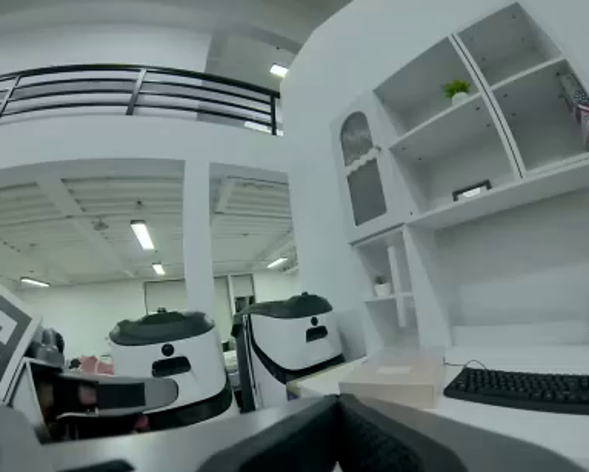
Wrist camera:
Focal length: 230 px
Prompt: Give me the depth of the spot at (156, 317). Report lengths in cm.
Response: From the viewpoint of this photo, the spot at (156, 317) is 97.2 cm away.

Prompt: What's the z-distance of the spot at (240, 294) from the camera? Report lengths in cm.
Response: From the lens, the spot at (240, 294) is about 462.7 cm away.

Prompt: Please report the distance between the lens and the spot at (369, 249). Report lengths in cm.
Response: The spot at (369, 249) has a depth from the camera of 102.9 cm.

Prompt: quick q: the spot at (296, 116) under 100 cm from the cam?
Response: no

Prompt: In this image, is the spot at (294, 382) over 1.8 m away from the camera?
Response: no

